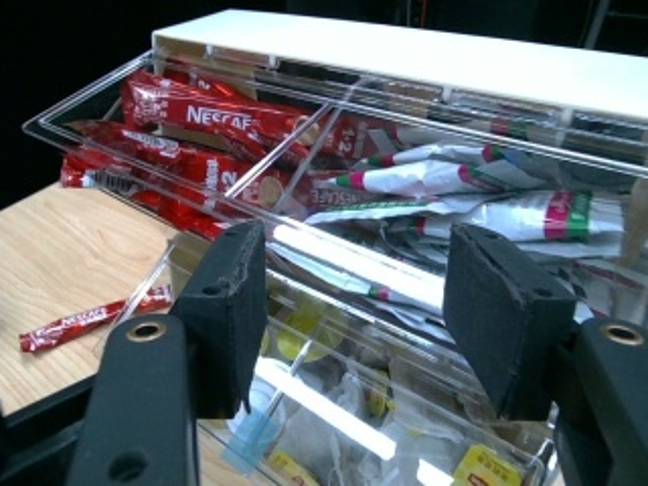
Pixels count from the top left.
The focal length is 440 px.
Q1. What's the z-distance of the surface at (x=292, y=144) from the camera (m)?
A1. about 0.198m

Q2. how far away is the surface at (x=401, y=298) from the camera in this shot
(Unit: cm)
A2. about 14.8cm

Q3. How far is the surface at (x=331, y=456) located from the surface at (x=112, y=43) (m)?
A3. about 0.912m

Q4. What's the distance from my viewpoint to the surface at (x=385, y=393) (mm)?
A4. about 254mm

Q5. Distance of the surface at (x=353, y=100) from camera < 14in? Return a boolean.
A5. true

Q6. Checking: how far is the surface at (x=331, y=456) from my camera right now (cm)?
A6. about 24.0cm

